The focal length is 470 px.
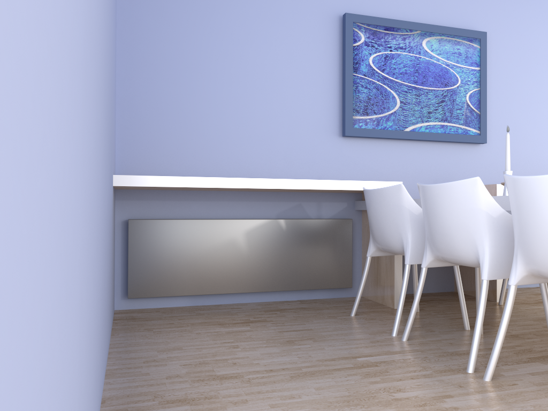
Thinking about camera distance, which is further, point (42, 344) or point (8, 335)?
point (42, 344)

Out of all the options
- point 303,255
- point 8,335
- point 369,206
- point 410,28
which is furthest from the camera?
point 410,28

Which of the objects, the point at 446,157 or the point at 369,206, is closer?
the point at 369,206

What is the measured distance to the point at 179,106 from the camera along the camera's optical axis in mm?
3185

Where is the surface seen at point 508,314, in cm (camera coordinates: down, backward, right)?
(42, -181, 90)

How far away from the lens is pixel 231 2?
3.29 meters

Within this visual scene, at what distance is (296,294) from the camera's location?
342 cm

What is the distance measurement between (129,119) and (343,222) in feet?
5.37

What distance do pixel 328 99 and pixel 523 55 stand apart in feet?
6.11

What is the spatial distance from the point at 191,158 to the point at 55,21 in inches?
104

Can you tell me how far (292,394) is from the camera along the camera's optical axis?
1677mm

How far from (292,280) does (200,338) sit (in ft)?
3.50

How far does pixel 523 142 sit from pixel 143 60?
3138 millimetres

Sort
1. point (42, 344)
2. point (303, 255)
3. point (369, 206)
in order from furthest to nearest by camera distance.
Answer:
point (303, 255) > point (369, 206) > point (42, 344)

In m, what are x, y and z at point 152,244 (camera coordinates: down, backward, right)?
(0.25, -3.05, -0.78)

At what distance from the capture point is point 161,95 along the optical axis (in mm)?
3151

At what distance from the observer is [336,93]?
139 inches

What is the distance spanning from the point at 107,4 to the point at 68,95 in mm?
1345

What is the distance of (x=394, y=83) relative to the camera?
11.8 ft

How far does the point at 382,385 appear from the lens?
177cm

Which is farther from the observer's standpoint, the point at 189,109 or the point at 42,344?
the point at 189,109

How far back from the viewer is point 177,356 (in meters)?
2.10

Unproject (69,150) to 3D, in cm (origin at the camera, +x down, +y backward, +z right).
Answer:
(-8, -71, -31)
